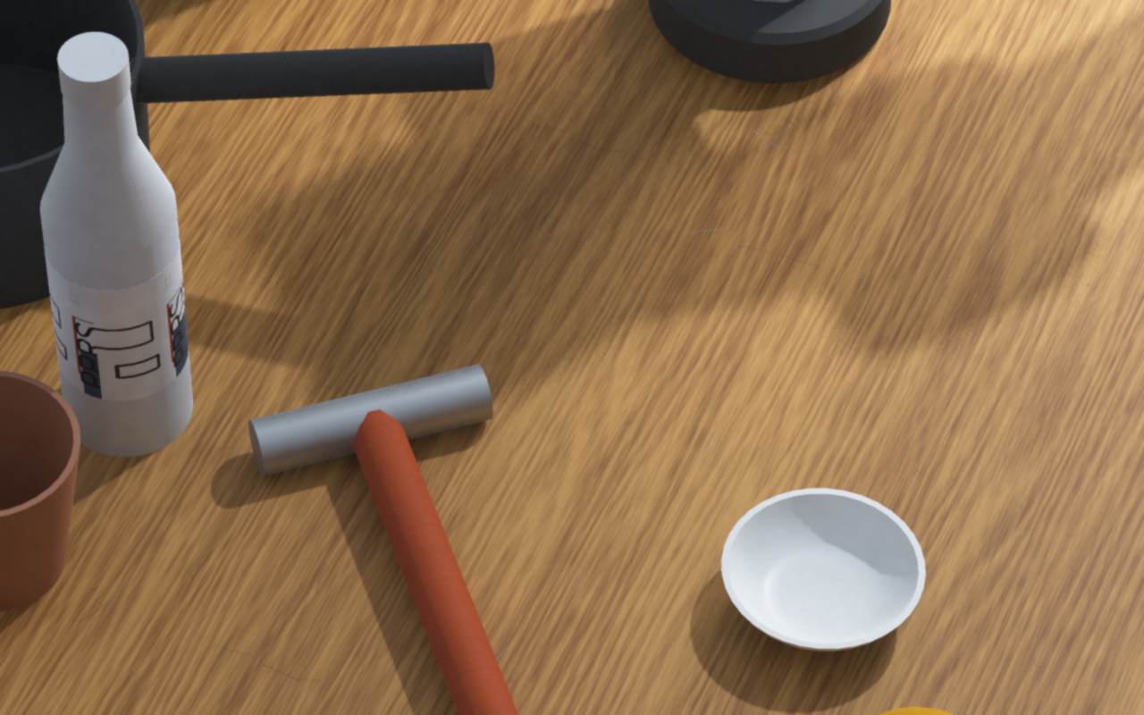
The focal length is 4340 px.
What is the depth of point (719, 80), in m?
2.169
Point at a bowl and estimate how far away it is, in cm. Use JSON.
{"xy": [823, 568], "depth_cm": 196.1}
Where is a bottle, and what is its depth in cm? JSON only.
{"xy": [114, 264], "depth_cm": 190.5}
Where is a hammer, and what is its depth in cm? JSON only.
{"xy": [405, 506], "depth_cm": 195.4}
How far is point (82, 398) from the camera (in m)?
1.981
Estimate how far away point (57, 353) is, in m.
1.981
